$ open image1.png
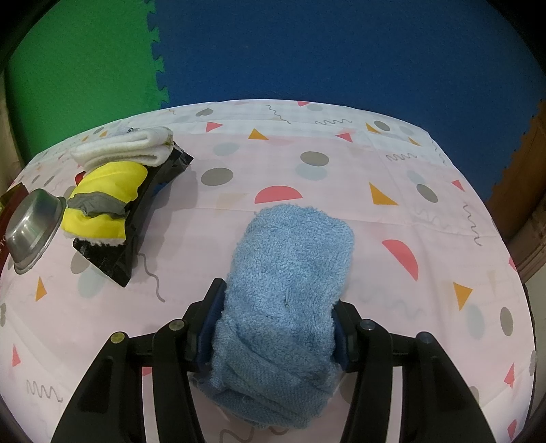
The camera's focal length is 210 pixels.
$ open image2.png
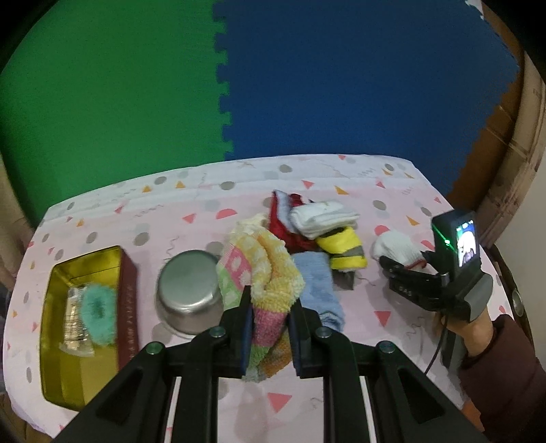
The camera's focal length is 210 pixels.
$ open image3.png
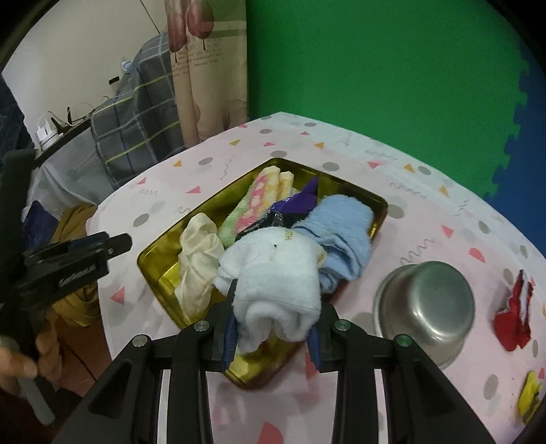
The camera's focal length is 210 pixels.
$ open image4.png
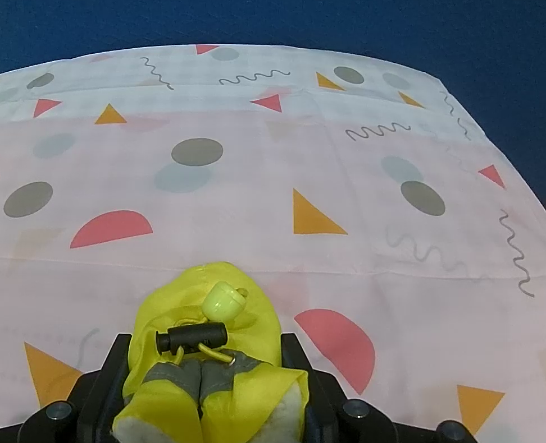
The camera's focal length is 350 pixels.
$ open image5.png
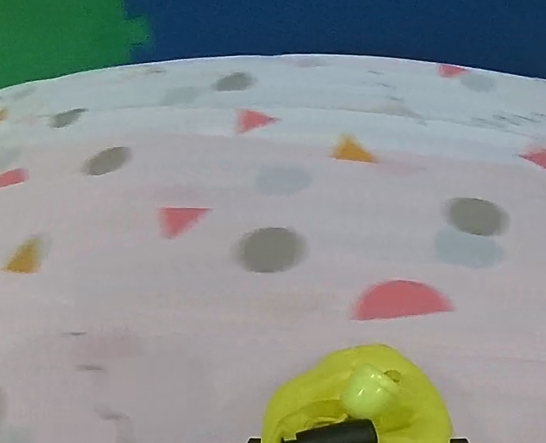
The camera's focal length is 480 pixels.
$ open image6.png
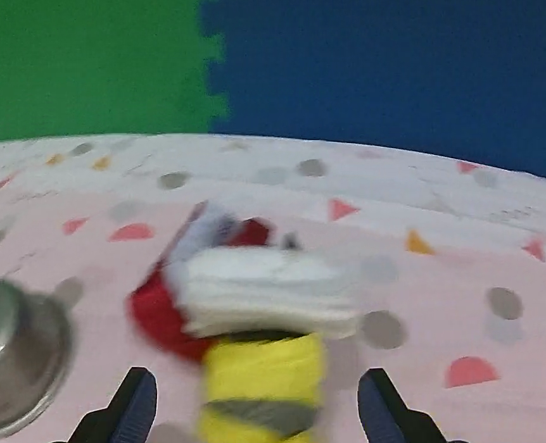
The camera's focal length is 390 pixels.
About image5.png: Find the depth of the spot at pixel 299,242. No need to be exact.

9 inches

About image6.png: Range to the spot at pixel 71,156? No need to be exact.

18 inches

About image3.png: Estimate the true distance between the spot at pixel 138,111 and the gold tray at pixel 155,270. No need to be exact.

27 inches

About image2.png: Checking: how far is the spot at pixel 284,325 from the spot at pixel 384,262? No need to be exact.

10 inches

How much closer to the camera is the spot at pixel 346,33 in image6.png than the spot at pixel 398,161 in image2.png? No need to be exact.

6 inches

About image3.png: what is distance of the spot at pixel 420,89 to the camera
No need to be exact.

11 inches

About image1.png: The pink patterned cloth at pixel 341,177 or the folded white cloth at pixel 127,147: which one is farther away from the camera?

the pink patterned cloth

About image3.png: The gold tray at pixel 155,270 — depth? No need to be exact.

8 inches

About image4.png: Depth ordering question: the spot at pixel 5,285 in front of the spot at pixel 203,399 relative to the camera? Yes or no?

no

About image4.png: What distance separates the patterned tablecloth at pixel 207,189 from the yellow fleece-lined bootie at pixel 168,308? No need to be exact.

3 inches

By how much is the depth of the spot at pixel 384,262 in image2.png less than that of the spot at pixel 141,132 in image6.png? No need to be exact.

8 inches

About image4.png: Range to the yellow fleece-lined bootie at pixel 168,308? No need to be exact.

4 inches

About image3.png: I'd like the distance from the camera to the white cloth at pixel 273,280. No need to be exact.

4 inches

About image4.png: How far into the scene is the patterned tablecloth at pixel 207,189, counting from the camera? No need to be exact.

7 inches

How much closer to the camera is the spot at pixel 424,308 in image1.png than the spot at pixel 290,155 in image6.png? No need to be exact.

12 inches

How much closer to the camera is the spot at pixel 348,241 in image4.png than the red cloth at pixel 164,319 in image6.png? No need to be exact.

2 inches

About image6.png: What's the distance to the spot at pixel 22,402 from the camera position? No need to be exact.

7 inches

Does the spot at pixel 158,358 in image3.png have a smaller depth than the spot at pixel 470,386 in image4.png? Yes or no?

yes

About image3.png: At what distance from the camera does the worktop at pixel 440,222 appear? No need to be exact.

10 inches

